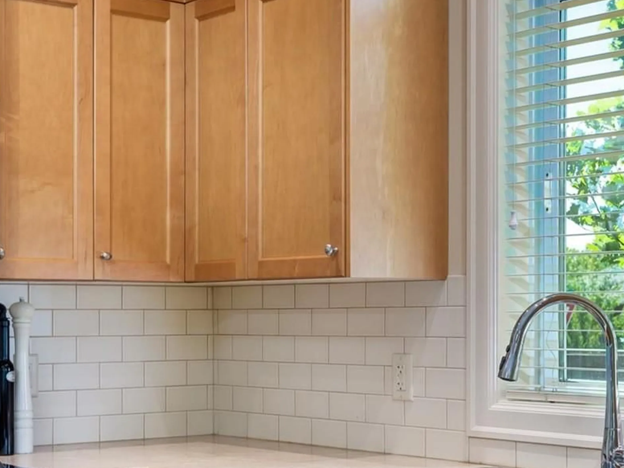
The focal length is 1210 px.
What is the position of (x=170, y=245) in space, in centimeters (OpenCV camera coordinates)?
(-40, 3, 340)

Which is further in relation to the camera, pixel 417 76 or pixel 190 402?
pixel 190 402

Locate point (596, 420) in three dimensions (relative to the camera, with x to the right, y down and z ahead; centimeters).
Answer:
(65, 43, 276)

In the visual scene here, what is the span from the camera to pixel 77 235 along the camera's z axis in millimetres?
3221

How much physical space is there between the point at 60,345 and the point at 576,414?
153 centimetres

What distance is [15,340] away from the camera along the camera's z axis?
330 centimetres

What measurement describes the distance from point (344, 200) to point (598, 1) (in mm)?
748

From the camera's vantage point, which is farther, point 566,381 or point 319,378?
point 319,378

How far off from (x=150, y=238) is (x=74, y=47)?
0.55 m

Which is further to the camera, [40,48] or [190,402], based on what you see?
[190,402]

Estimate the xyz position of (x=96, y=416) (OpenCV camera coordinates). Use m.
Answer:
(-0.65, 0.54, 3.57)

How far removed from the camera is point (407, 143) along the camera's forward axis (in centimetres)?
304

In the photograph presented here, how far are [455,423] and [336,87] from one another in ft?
2.95

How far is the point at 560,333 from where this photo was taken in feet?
9.68

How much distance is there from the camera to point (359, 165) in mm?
2937

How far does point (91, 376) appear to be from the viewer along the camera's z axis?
3574 mm

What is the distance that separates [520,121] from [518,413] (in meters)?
0.72

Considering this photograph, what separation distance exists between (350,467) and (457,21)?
1164 millimetres

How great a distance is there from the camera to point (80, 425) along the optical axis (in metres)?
3.54

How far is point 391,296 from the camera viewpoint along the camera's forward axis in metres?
3.25

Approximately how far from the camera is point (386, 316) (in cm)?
326
